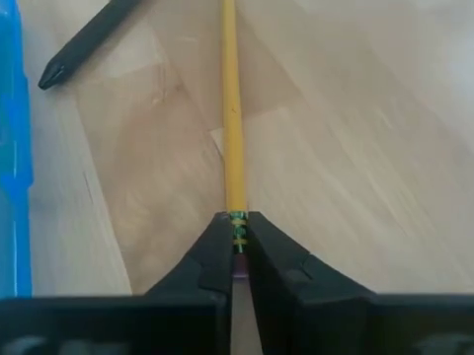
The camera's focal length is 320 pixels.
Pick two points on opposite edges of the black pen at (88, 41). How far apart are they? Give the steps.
True size ~ 1.2 cm
Opposite edges: (78, 32), (95, 48)
Size in pixels = sqrt((95 - 78)**2 + (48 - 32)**2) = 23 px
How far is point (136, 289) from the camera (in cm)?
9.8
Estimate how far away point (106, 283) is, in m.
0.10
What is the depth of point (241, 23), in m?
0.17
